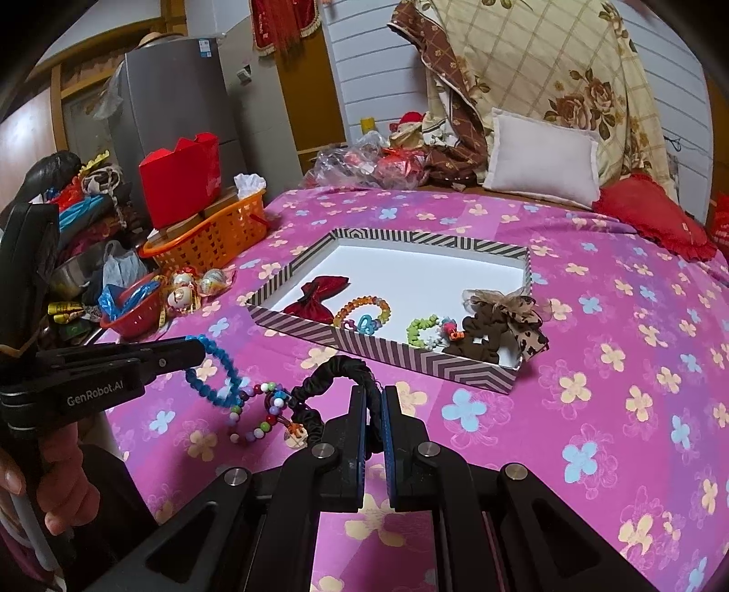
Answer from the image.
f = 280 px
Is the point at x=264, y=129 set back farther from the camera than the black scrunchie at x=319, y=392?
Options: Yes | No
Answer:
Yes
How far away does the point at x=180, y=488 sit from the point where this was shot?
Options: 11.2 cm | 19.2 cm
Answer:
19.2 cm
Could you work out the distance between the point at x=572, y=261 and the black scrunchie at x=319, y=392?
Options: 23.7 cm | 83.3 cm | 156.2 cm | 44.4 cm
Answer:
44.4 cm
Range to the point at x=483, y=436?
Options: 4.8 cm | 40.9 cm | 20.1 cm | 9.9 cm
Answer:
20.1 cm
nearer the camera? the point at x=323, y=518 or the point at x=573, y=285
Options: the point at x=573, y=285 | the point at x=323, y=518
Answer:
the point at x=323, y=518
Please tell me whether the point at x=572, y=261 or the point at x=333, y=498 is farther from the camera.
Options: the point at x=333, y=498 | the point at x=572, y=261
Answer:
the point at x=572, y=261
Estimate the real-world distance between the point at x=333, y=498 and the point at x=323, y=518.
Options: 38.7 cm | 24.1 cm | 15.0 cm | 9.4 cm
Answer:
15.0 cm
